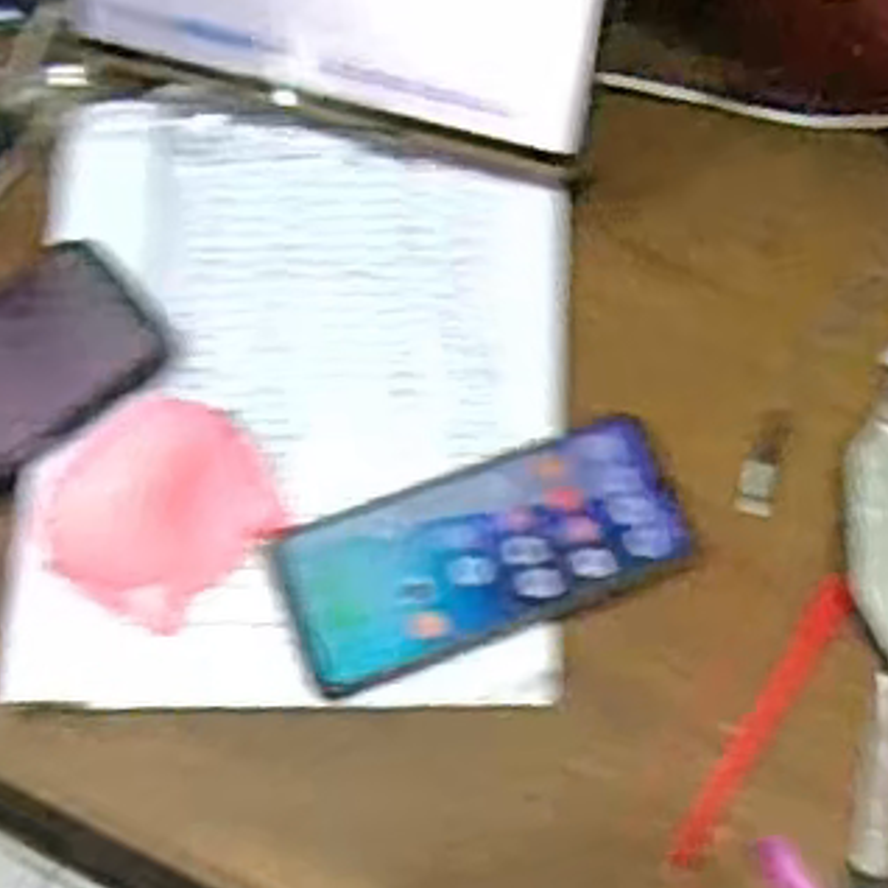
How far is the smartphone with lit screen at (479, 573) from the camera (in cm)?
67.2
